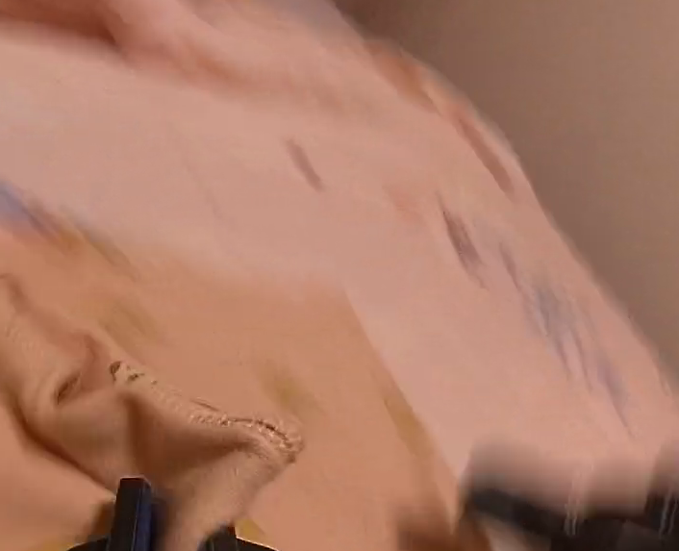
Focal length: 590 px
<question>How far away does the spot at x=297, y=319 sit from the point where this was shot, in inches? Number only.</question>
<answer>10.6</answer>
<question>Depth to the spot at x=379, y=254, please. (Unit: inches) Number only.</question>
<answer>17.2</answer>
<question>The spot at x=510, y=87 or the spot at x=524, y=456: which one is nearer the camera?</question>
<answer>spot at x=524, y=456</answer>
